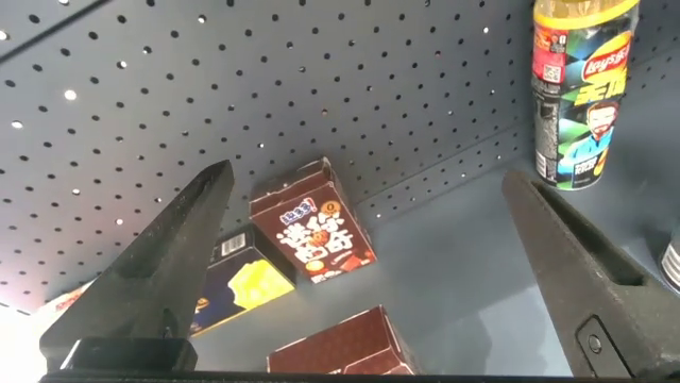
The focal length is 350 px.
1. What's the z-distance of the can at (579,96) from the camera? Tell me briefly.
Approximately 317 mm.
2. Can you tell me whether pixel (303,268) or pixel (558,288) is closer to the camera? Tell me briefly.
Closer: pixel (558,288)
3. Work out how far pixel (352,142) is from the camera's viewpoint. Tell me briefly.
Somewhere near 384 mm.
4. the cookie box at (313,234) vs pixel (442,27), which is further away
Answer in a sentence.
The farther one is the cookie box at (313,234).
5. How much greater is the camera distance to pixel (649,99) than to pixel (37,275)? Tell me briefly.
Estimated 75 mm.
6. Let me know whether pixel (162,73) is farther from the camera than 170 mm.
Yes
7. If you measured straight from pixel (37,275) to the cookie box at (313,234) with a ruler, what would you get? Tell me briefly.
Roughly 314 mm in a straight line.
